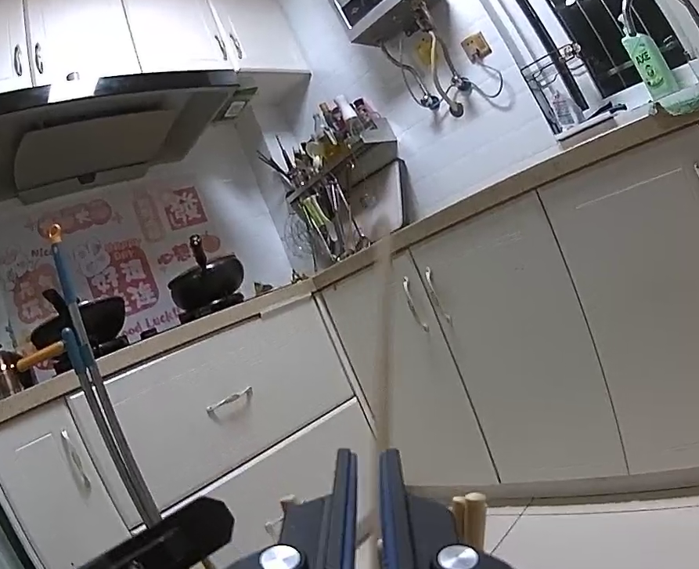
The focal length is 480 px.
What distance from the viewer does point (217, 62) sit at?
5.406 feet

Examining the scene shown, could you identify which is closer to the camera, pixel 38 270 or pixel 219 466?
pixel 219 466

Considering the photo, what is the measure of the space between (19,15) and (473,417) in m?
1.932

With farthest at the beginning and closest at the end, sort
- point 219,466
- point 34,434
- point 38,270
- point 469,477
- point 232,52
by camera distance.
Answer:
point 232,52
point 38,270
point 469,477
point 219,466
point 34,434

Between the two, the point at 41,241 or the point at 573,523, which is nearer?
the point at 573,523

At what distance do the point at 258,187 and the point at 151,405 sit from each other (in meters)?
1.304

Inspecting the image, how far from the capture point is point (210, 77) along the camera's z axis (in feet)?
4.946

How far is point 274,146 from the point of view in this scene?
201.7 cm

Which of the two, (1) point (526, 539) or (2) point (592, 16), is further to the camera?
(2) point (592, 16)

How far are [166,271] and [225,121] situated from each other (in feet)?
2.545

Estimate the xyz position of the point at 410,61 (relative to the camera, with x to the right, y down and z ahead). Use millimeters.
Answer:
(210, -811, 1602)

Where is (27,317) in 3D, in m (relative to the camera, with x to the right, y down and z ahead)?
(-1.076, 0.071, 1.345)

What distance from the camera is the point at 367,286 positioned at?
51.48 inches

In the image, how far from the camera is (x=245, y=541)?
3.458 feet

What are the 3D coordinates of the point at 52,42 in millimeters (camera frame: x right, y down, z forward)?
(-978, -838, 1232)

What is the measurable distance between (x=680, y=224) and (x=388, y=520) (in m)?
0.884

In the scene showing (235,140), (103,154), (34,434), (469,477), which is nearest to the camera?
(34,434)

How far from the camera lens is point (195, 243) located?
1.330 meters

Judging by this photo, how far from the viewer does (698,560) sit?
0.592m

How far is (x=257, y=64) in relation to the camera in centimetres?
177.9

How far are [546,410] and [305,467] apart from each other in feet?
2.136

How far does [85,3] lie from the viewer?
4.412 feet

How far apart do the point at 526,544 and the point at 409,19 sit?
5.411 feet
